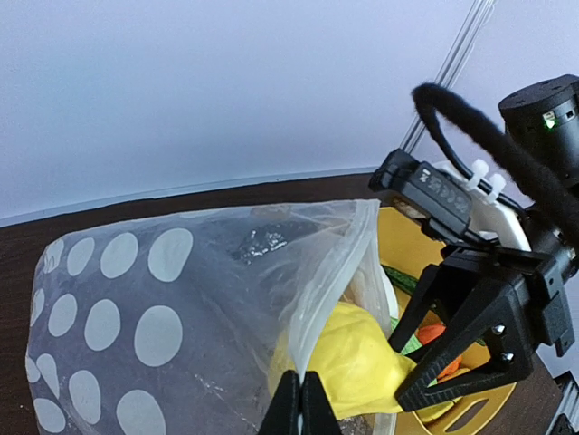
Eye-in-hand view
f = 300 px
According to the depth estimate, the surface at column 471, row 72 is 56.9 cm from the camera.
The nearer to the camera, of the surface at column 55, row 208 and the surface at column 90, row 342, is the surface at column 90, row 342.
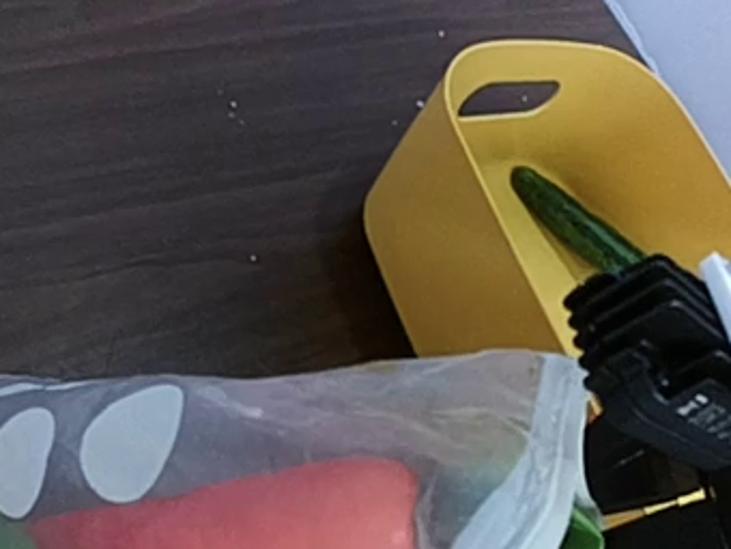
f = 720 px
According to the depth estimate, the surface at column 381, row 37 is 50.1 cm from the camera.
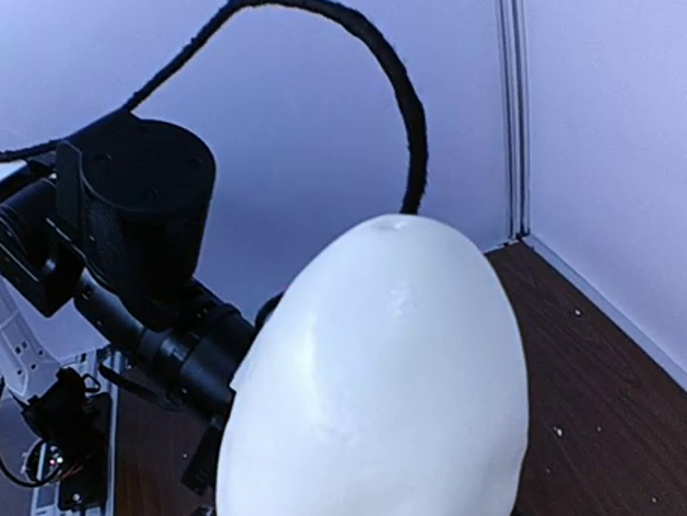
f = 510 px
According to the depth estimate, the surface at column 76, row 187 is 20.1 cm from the camera.
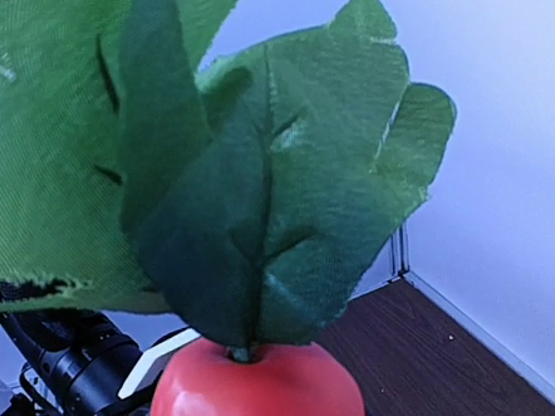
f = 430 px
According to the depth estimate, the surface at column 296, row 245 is 6.9 cm from the camera.
